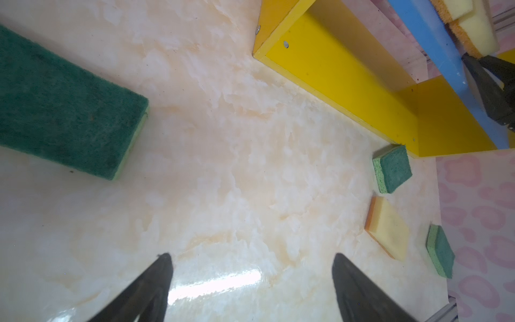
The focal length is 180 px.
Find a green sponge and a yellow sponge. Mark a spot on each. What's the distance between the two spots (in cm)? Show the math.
Green sponge: pixel (394, 172), depth ≈ 37.2 cm
Yellow sponge: pixel (390, 228), depth ≈ 33.9 cm
Offset across the image ≈ 10.2 cm
Depth offset = 37.2 - 33.9 = 3.3 cm
Distance = sqrt(offset across the image^2 + depth offset^2) = sqrt(10.2^2 + 3.3^2) = 10.7 cm
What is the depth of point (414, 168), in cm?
47.3
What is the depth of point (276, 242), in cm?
23.2
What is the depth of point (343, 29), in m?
0.340
